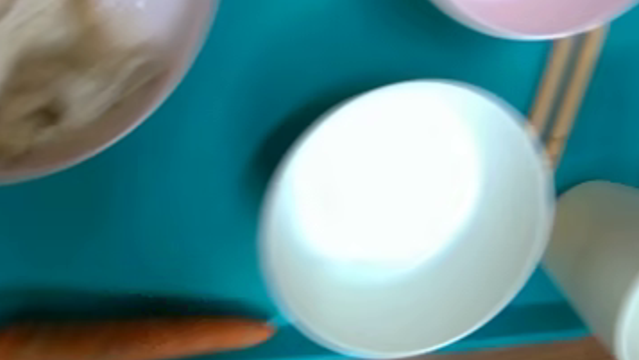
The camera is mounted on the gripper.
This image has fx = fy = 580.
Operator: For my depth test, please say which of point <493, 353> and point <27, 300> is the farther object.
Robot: Looks like point <493, 353>.
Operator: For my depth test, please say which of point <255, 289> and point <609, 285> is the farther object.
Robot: Looks like point <255, 289>.
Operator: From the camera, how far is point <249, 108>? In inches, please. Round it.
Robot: Somewhere near 10in.
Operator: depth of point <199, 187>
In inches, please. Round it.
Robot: Estimated at 10in.
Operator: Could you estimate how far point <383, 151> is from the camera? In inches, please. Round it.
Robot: Looks like 10in.
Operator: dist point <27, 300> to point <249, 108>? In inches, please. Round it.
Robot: It's about 5in.
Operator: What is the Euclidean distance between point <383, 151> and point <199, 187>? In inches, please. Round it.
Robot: They're about 3in apart.
